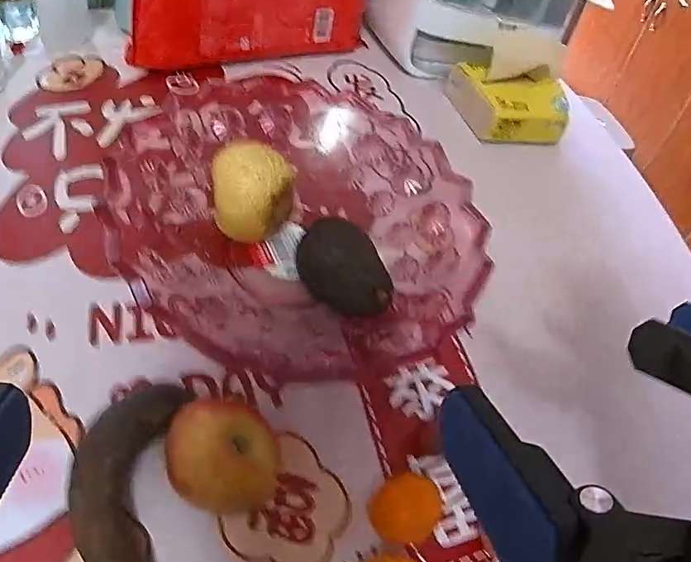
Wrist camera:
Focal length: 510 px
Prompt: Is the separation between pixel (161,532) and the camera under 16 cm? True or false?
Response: False

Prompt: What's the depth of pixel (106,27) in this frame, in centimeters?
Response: 51.8 cm

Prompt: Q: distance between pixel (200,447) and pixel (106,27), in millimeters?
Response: 532 mm

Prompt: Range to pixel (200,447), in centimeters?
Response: 23.5 cm

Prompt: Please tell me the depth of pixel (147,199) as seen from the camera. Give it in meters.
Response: 0.332 m

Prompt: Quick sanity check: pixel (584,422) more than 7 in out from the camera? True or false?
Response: True

